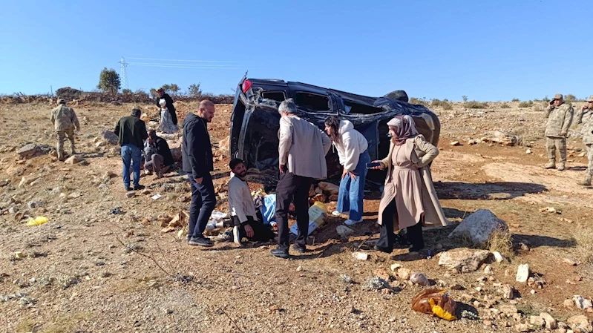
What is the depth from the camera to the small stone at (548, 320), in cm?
302.9
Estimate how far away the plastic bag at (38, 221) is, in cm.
633.6
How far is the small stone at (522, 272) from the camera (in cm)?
377.3
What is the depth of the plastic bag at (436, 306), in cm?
323.0
